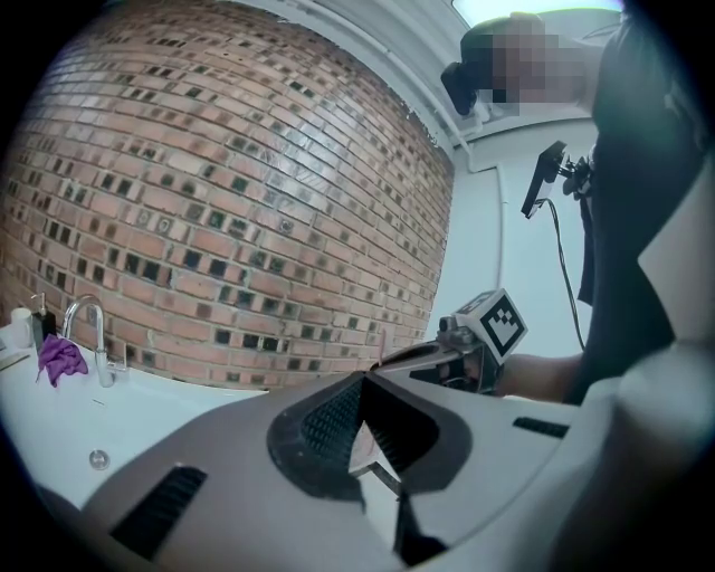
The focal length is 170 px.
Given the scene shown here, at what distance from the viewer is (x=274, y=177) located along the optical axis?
1.398ft

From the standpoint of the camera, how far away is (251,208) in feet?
1.33

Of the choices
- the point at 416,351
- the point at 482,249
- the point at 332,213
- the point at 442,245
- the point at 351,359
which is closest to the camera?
the point at 416,351

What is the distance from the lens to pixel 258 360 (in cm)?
45.2

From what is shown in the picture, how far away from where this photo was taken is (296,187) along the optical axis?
0.47 m

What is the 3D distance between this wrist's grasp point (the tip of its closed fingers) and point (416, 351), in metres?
0.14

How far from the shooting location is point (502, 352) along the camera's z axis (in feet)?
0.47

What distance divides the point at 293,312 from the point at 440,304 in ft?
2.83

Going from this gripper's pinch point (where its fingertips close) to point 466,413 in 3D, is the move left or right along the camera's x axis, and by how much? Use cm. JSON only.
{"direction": "right", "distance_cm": 3.5}

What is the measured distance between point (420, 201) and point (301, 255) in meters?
0.73

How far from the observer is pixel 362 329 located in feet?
2.27

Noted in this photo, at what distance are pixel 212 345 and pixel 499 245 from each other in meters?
1.34

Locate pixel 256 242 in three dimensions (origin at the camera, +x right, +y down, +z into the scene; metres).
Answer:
(-0.299, -0.123, 0.425)

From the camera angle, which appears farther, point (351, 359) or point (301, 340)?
point (351, 359)

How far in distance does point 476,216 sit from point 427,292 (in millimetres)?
617

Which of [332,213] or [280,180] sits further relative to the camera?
[332,213]

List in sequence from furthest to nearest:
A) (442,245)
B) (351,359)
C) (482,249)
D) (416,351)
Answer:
(442,245) > (482,249) > (351,359) > (416,351)

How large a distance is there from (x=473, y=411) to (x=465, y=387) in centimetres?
14.9

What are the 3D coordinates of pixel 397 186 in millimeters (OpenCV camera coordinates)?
(173, -489, 740)

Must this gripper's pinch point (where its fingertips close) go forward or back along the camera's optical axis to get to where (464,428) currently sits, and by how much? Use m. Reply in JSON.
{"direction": "back", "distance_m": 0.066}

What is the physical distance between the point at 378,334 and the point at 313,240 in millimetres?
493

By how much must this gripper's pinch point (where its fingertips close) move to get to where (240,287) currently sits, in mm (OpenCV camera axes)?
(-346, -49, 302)

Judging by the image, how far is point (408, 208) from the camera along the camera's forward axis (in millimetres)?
801

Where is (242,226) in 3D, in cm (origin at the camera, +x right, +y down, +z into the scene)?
(-33.0, -16.7, 39.7)

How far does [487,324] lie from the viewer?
0.499ft

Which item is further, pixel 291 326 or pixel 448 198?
pixel 448 198

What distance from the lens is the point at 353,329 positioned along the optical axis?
0.66 meters
